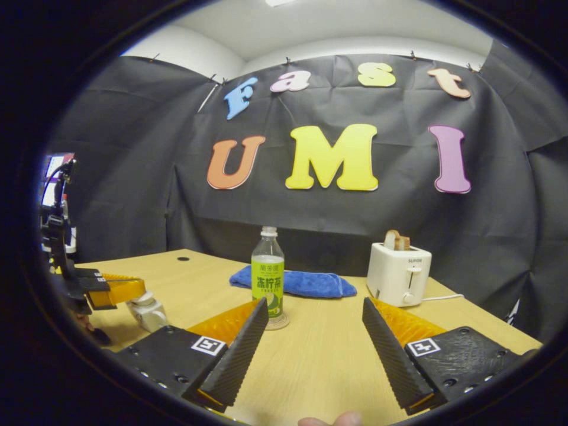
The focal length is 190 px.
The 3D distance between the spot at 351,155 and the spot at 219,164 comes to 65cm.
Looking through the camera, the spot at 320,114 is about 72cm away.
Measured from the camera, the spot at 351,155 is 63cm away.
